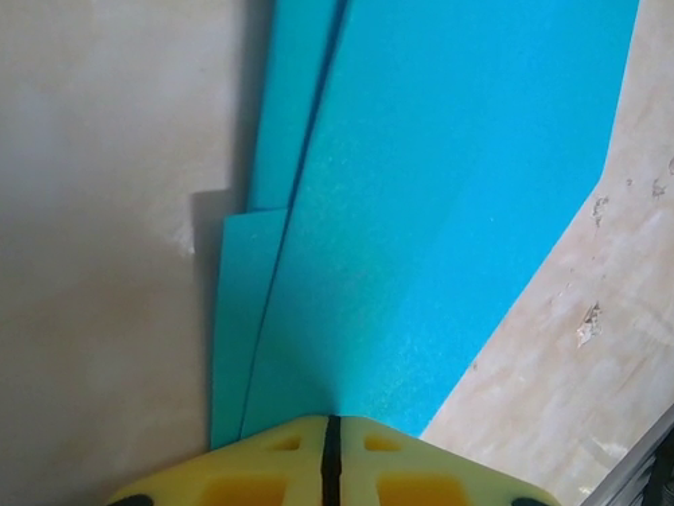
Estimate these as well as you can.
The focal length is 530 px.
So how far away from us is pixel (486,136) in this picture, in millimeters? Close to 93 millimeters.
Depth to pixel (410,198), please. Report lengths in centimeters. I'd say 8.6 centimeters.
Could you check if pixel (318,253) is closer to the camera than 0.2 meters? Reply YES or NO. YES
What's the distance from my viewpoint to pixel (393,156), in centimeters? Looks like 8.1 centimeters.
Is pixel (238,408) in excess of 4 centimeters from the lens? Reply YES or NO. YES
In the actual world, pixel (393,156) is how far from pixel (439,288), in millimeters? Straight line: 30 millimeters.
